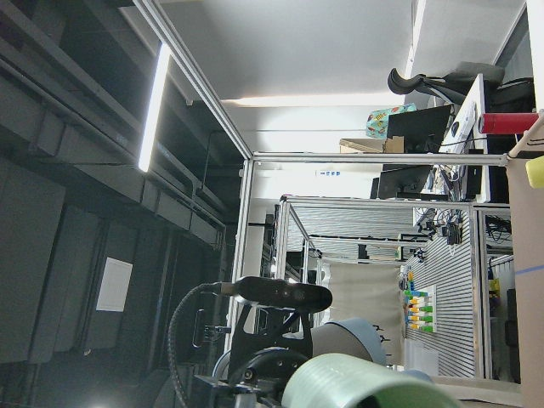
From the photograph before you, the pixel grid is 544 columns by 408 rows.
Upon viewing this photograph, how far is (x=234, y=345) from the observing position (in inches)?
14.04

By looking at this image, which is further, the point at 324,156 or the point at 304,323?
the point at 324,156

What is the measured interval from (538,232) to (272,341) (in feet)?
3.418

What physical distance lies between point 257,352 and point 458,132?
2.251 meters

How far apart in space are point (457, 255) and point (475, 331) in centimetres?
44.1

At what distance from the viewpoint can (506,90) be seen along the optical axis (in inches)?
88.48

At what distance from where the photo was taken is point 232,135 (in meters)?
1.283

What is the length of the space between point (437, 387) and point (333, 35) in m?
3.579

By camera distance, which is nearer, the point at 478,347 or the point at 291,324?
the point at 291,324

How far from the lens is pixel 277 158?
150.6cm

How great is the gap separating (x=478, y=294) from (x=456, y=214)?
478 mm

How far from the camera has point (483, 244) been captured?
1.790 m

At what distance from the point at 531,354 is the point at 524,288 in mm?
185

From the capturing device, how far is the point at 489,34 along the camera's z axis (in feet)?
9.816

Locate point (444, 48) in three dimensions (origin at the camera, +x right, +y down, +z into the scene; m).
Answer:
(1.408, -1.259, 3.206)

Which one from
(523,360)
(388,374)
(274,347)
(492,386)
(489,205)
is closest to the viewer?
(388,374)

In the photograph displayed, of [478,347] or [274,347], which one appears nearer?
[274,347]

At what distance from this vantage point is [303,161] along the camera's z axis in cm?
150.4

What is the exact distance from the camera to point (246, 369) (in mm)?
319

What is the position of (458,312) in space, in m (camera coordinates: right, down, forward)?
(0.940, 0.555, 1.976)

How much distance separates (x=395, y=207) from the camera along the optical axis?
216.0 centimetres

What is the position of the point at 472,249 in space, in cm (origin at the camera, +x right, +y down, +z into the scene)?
(91.4, 21.5, 179.0)

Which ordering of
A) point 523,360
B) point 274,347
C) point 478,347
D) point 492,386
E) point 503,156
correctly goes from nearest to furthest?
1. point 274,347
2. point 523,360
3. point 503,156
4. point 492,386
5. point 478,347
